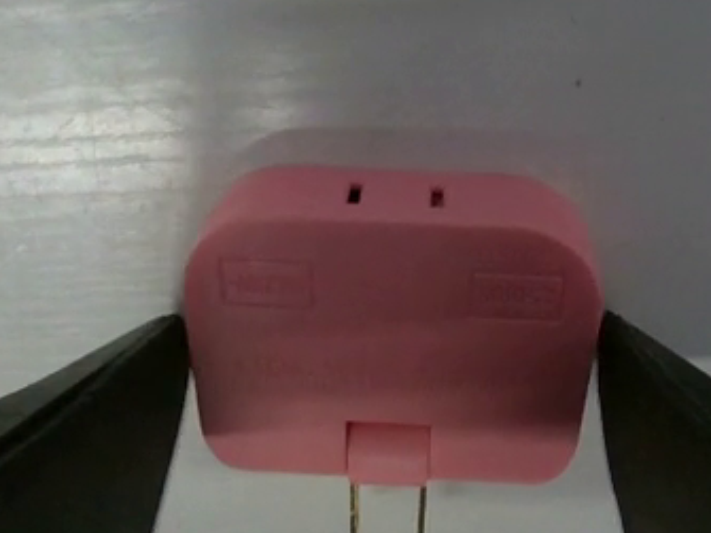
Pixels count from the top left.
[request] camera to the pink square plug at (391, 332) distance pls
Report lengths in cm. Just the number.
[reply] 13.0
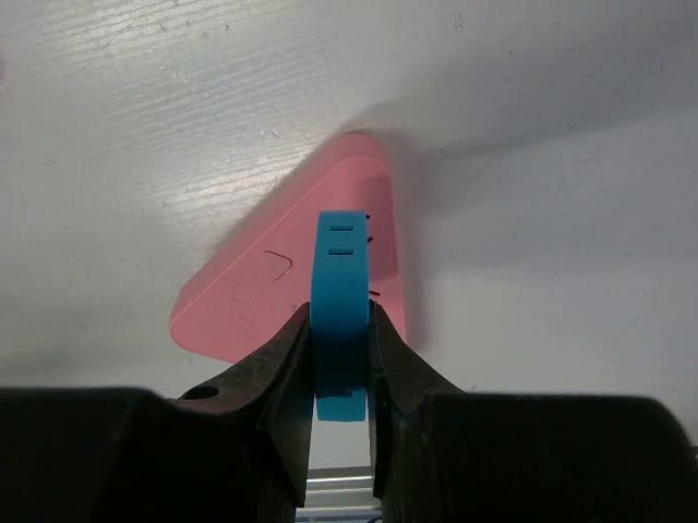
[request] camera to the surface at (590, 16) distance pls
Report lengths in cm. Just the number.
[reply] 16.2
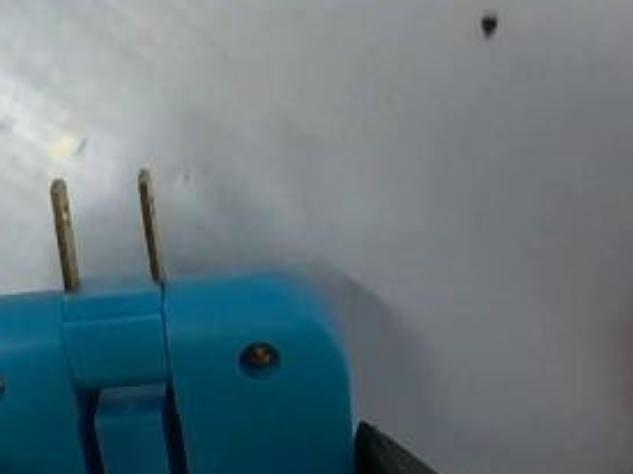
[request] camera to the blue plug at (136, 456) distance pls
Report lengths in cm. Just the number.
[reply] 12.7
